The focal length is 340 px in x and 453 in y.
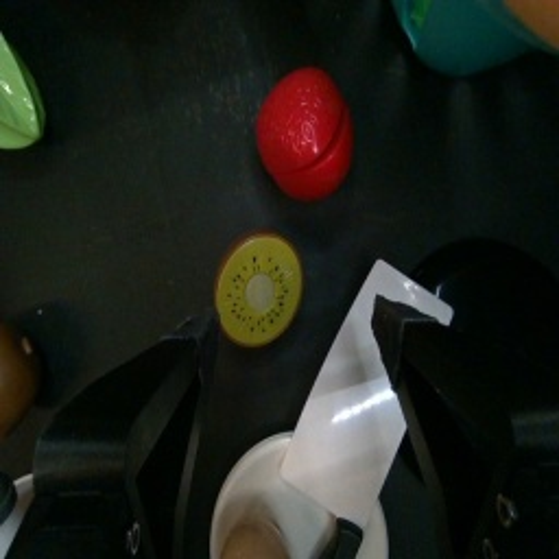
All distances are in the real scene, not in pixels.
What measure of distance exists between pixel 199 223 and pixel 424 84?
17.2 cm

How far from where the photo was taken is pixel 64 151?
0.797 ft

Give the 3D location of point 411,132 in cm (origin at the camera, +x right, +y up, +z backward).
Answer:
(9.1, 7.7, -23.5)

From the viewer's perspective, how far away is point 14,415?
0.209m

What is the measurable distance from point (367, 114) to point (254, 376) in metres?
0.157

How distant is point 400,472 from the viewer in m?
0.233

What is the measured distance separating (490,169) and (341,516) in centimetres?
20.0

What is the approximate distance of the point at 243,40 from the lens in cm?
24.1

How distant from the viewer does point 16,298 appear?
0.242 metres

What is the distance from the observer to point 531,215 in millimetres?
233

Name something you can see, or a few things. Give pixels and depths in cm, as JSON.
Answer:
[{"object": "red round fruit", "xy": [304, 129], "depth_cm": 19.2}, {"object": "pale cup", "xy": [280, 509], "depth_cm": 22.2}, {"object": "black counter", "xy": [132, 199], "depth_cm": 24.1}, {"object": "white paper tag", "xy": [367, 396], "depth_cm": 21.8}]

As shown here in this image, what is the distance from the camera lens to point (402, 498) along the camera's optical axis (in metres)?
0.232

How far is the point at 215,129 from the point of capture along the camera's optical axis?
24.0cm

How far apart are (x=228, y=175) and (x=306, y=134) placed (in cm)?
7.0

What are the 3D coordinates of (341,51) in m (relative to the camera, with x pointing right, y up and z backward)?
(0.044, 0.120, -0.238)
